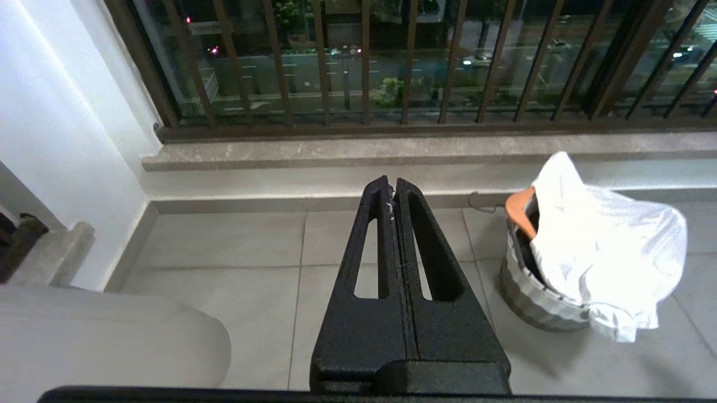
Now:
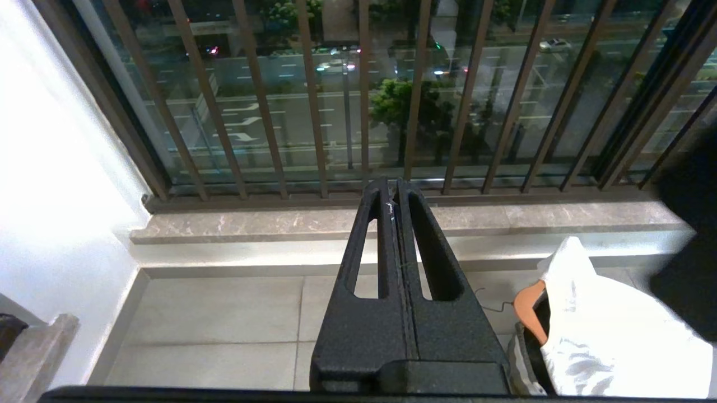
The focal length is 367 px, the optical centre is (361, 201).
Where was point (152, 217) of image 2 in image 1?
[163, 146]
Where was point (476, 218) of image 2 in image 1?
[471, 147]
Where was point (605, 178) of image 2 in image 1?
[592, 111]
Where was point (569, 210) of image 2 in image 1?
[560, 140]
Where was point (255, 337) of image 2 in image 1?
[260, 262]
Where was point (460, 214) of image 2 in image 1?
[456, 143]
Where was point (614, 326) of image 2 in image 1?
[598, 224]
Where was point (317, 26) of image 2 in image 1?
out of view
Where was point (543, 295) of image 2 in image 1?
[533, 200]
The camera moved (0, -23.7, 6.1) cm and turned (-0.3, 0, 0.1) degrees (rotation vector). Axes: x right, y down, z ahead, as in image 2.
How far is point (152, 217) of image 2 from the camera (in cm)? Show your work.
In image 1: (163, 146)
Lens distortion: small
Without the rotation = (163, 146) rotated by (0.3, 0, -0.1) degrees = (163, 144)
Shift in y = 144 - 217 = -73 px
Pixels from centre = 144 - 201 = -57 px
Depth = (focal length × move down - pixels from centre × move ahead) / shift = (367 × (-23.7) - (-57) × 6.1) / (-73) = (-8697.9 - (-347.7)) / (-73) = -8350.2 / (-73) = 114.4 cm
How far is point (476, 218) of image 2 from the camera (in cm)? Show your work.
In image 1: (471, 147)
Lens distortion: small
Without the rotation = (471, 147) rotated by (0.3, 0, -0.1) degrees = (471, 145)
Shift in y = 145 - 218 = -73 px
Pixels from centre = 145 - 201 = -56 px
Depth = (focal length × move down - pixels from centre × move ahead) / shift = (367 × (-23.7) - (-56) × 6.1) / (-73) = (-8697.9 - (-341.6)) / (-73) = -8356.3 / (-73) = 114.5 cm
